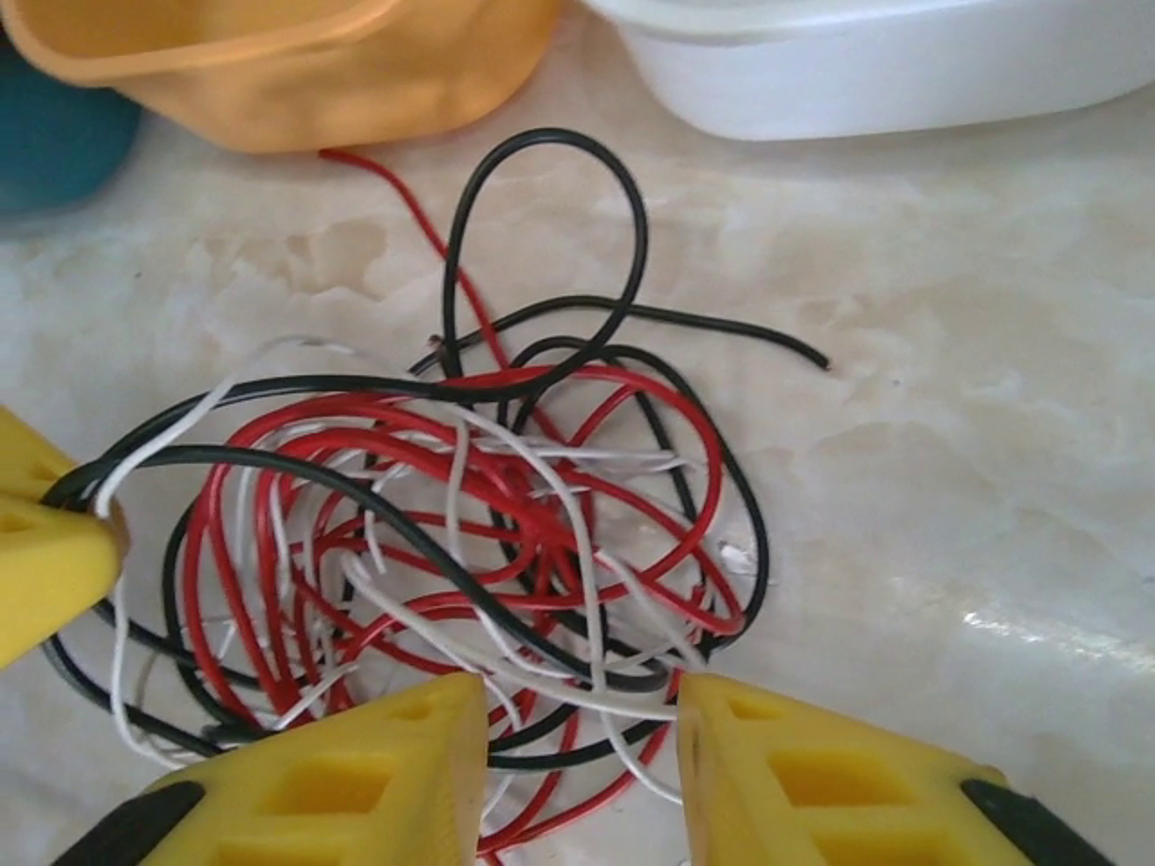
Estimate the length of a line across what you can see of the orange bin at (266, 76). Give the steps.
Physical span ≈ 12.8 cm
Edges: (55, 75), (527, 75)
Apparent span = 527 − 55 = 472 px
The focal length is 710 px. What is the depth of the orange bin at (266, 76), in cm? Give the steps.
Distance from the camera = focal length × physical span / apparent span = 710 × 12.8 / 472 = 19.3 cm
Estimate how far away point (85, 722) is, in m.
0.238
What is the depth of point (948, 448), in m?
0.170
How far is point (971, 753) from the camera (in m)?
0.159
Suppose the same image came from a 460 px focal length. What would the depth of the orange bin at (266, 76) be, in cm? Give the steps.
Distance from the camera = focal length × physical span / apparent span = 460 × 12.8 / 472 = 12.5 cm
